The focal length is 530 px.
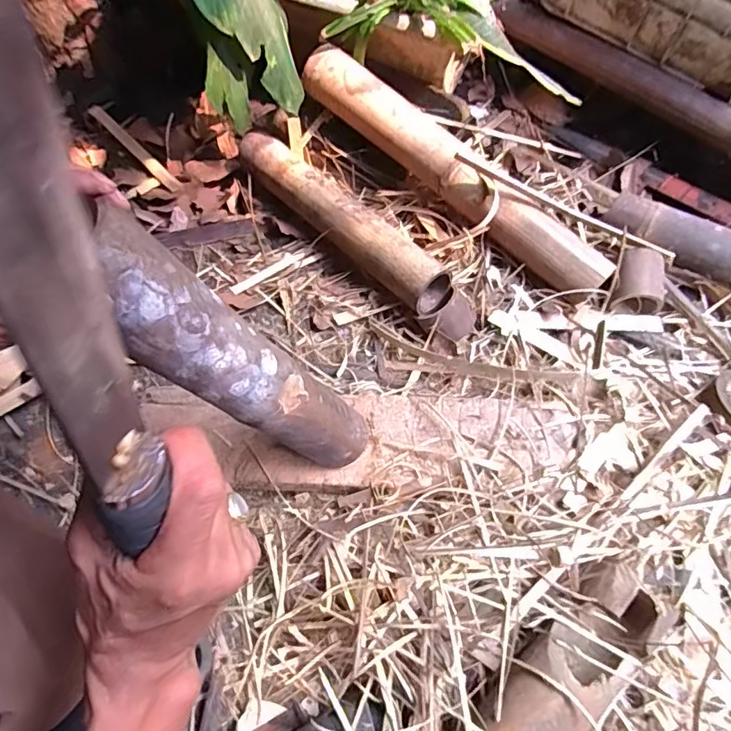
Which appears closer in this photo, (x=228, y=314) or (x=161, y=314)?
(x=161, y=314)

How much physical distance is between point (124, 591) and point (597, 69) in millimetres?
986

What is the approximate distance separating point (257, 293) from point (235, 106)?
319 mm

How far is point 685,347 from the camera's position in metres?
0.739

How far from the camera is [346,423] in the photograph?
57.2 cm

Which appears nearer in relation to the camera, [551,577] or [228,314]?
[228,314]

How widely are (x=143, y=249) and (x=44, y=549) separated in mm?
191

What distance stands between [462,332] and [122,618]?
595mm

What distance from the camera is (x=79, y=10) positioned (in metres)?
1.037

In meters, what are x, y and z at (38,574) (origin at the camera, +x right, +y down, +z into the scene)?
(-0.195, 0.125, 0.307)

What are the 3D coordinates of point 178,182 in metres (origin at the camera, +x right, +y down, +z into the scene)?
(-0.339, -0.331, 0.955)

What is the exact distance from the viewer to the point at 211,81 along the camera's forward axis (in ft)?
2.654

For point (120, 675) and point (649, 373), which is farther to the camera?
point (649, 373)

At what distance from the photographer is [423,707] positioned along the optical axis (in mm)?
520

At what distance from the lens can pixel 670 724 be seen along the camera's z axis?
515 mm

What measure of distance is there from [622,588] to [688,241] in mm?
511

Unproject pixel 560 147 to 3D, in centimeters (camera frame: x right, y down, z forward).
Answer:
(34.2, -38.1, 93.9)

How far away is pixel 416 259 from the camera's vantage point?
2.325 ft

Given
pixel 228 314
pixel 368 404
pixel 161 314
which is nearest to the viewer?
pixel 161 314

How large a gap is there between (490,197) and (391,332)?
0.767 feet

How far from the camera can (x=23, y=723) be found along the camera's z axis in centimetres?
34.3

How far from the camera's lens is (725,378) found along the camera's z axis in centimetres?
69.1

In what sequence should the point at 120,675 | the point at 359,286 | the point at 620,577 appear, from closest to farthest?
the point at 120,675 < the point at 620,577 < the point at 359,286
